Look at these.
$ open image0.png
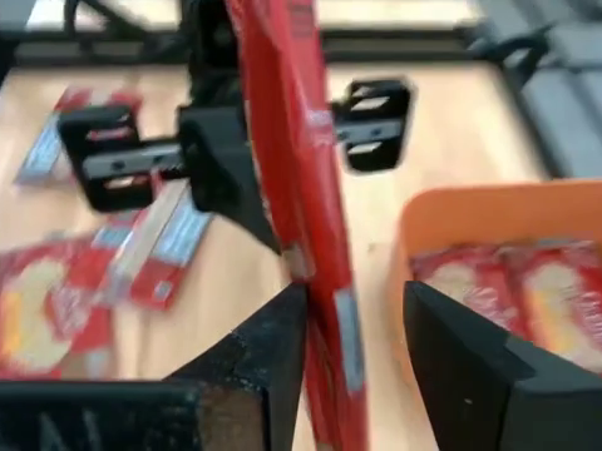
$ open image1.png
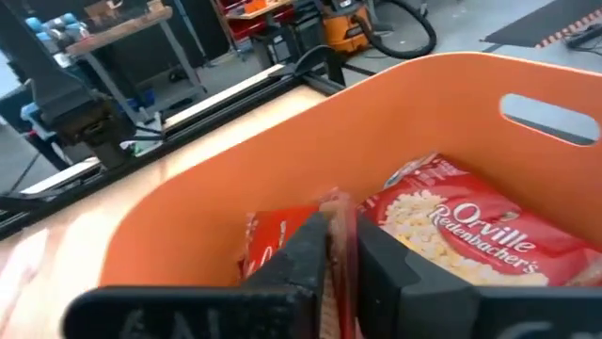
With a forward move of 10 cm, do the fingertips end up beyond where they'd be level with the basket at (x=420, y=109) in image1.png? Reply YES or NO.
NO
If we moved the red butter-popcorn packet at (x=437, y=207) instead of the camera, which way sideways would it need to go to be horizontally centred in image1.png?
left
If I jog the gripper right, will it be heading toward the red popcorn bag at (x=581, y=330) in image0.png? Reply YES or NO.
YES
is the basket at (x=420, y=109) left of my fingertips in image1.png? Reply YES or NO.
NO
